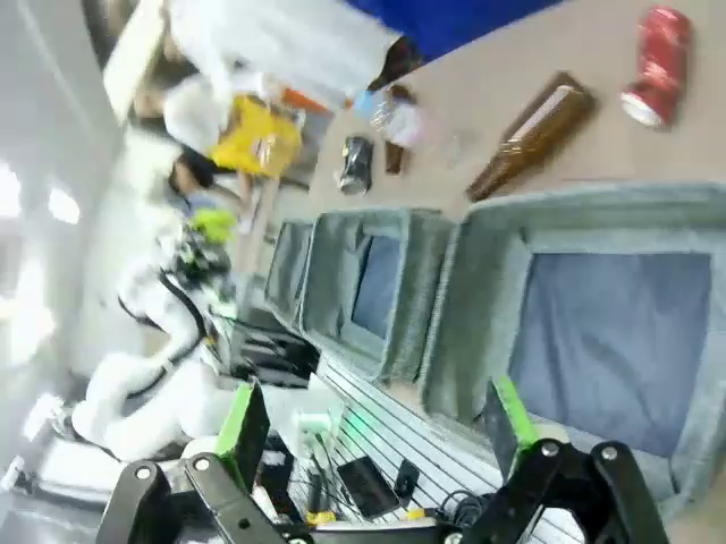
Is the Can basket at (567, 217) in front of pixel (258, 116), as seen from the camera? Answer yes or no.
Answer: Yes.
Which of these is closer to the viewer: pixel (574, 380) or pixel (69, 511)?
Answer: Pixel (574, 380).
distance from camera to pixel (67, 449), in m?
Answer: 3.0 m.
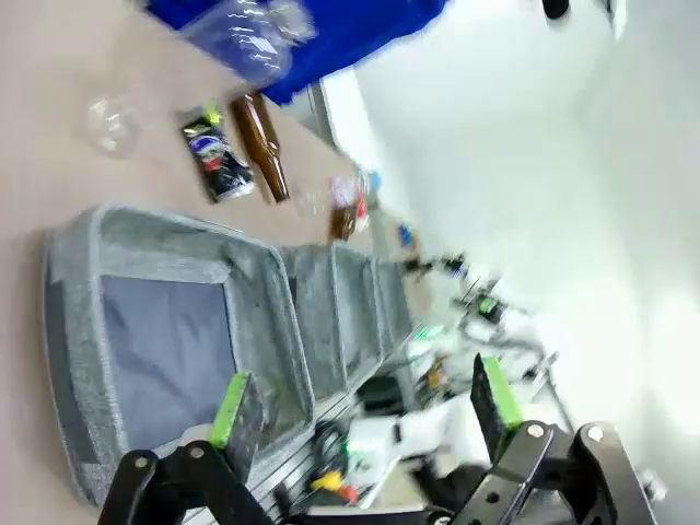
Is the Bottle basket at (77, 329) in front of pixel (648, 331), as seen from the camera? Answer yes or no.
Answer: Yes.
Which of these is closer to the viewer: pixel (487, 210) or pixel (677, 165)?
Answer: Pixel (677, 165).
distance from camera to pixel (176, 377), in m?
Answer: 0.4 m.
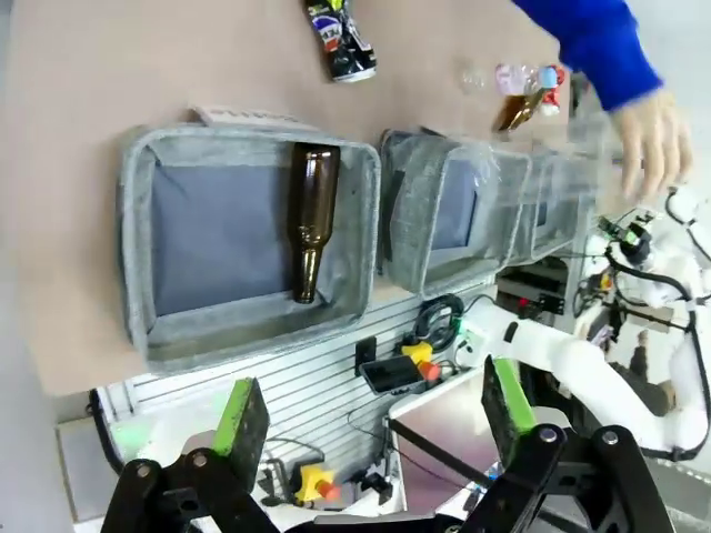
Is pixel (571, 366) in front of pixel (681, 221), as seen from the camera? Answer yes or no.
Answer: Yes.
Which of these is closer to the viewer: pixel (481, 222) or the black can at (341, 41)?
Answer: The black can at (341, 41).
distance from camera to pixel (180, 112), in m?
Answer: 0.4 m.
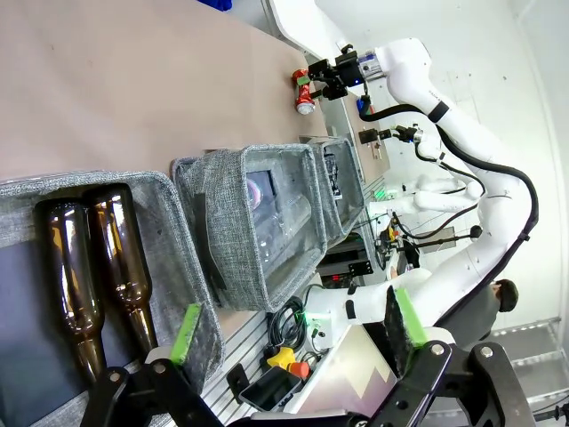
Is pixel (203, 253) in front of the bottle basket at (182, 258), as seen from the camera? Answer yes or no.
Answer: No.
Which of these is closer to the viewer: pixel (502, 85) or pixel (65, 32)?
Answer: Pixel (65, 32).
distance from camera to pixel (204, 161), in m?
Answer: 0.4 m.
